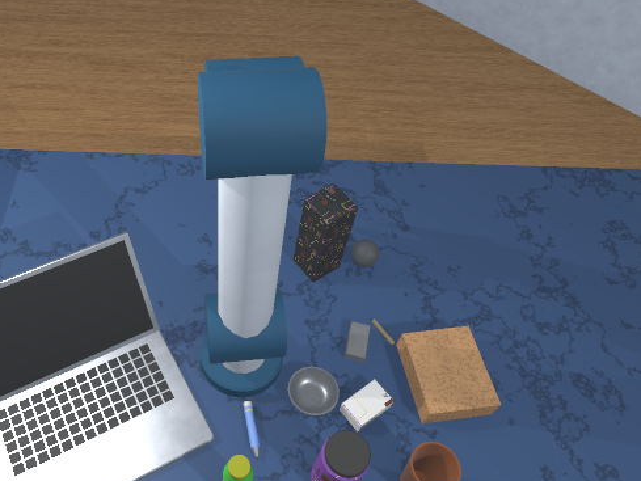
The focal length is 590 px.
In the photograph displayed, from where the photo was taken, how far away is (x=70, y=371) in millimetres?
935

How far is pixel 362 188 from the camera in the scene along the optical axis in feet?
4.231

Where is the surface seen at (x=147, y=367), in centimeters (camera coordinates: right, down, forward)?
(-29.1, 21.5, 96.2)

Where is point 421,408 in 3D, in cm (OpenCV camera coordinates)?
(16.1, 27.4, 99.2)

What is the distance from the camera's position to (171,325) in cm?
102.7

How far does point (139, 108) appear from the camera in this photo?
8.336 feet

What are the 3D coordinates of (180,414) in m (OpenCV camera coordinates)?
(-0.226, 0.281, 0.924)

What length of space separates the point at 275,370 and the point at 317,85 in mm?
547

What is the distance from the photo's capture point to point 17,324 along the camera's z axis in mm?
857

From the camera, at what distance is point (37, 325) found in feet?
2.873

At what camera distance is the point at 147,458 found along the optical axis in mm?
877

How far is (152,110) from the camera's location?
8.339 ft

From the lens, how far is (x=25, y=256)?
3.489 ft
